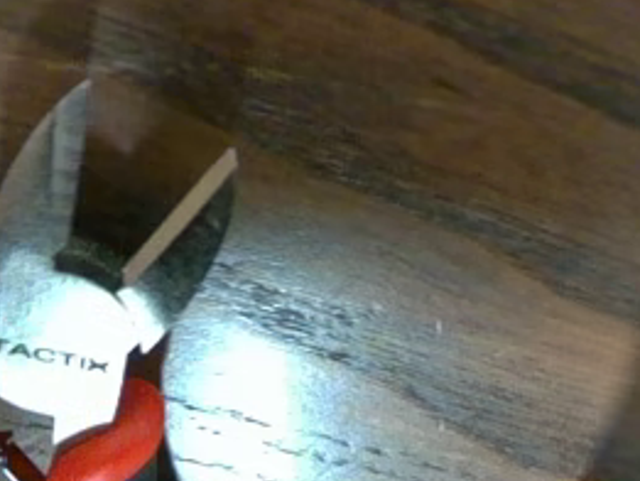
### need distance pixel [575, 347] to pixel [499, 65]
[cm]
3.1 centimetres

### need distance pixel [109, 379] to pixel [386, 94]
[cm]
3.3 centimetres

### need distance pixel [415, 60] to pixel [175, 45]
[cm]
1.9 centimetres

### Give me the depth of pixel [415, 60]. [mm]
66 millimetres

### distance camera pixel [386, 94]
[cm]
6.7 centimetres

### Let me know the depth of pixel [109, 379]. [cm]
6.7 centimetres

